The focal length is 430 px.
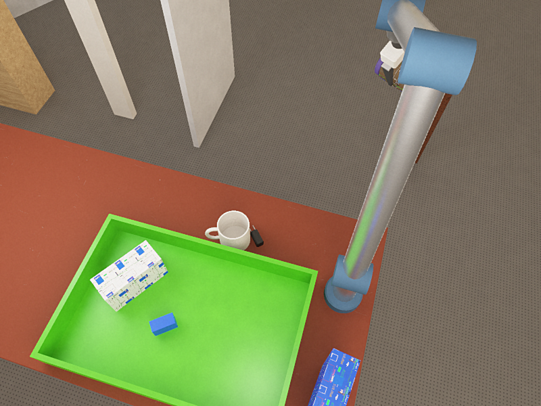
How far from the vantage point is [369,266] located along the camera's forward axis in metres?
1.007

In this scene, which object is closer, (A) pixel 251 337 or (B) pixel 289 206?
(A) pixel 251 337

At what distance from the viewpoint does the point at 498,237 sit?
2116mm

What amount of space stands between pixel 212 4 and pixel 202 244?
135.6cm

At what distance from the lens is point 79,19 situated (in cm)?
193.9

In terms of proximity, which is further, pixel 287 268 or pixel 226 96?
pixel 226 96

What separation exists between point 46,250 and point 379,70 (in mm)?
1056

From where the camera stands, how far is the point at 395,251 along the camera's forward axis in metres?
2.071

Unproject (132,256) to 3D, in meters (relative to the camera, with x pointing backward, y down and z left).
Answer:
(-1.112, 0.138, 0.358)

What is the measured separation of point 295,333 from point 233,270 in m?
0.242

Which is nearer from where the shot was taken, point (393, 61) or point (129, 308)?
point (393, 61)

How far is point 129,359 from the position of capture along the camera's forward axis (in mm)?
1073

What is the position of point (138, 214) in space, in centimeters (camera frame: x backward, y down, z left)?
(-128.8, 3.3, 39.5)

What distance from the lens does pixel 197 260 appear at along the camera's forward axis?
121.0cm

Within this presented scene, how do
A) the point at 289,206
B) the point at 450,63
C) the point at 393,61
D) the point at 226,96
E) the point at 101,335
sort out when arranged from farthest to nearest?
the point at 226,96
the point at 289,206
the point at 101,335
the point at 393,61
the point at 450,63

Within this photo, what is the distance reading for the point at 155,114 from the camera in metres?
2.497

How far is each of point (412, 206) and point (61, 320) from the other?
5.599 ft

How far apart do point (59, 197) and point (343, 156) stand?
1.495 m

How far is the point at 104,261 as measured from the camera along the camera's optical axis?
47.47 inches

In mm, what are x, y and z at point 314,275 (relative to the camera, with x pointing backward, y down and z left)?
(-1116, 187, -115)

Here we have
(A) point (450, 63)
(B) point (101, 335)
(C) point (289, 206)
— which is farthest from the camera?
(C) point (289, 206)

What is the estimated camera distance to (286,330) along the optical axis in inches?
43.84

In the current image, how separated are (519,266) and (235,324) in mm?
1568
